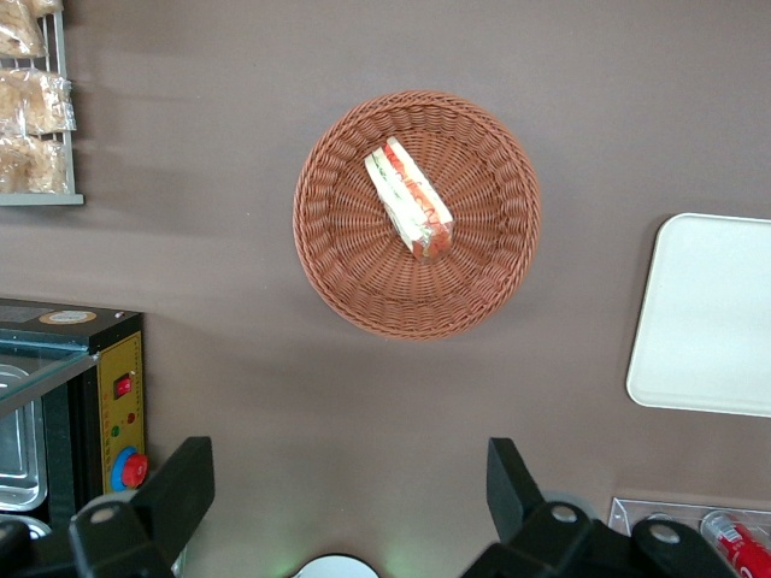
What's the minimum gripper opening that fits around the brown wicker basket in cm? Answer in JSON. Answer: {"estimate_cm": 28.8}
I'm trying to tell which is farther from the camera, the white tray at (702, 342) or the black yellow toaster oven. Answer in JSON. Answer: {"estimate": "white tray"}
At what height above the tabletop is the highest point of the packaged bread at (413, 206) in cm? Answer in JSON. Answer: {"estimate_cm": 13.5}
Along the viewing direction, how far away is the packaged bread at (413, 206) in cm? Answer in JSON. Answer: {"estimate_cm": 49.5}
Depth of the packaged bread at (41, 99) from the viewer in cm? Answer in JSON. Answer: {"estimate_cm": 55.7}
